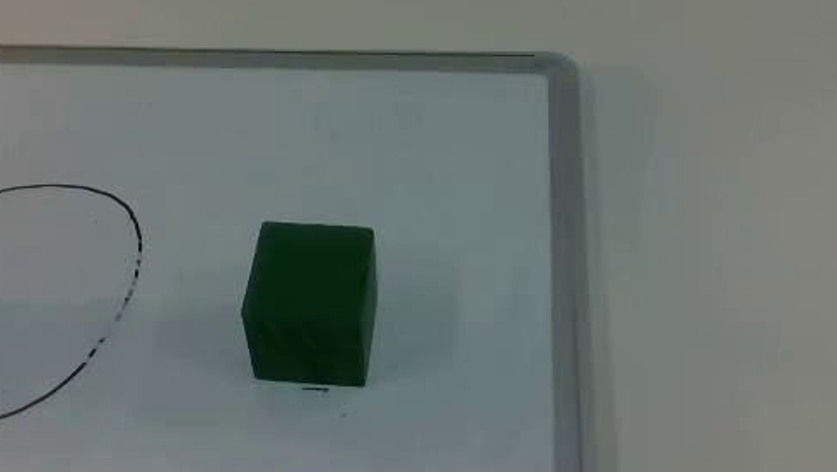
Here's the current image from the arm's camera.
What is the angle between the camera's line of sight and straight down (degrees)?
42
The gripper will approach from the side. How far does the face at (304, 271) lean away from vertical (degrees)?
89
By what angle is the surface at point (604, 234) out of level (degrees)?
0
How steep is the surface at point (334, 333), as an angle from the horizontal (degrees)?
90
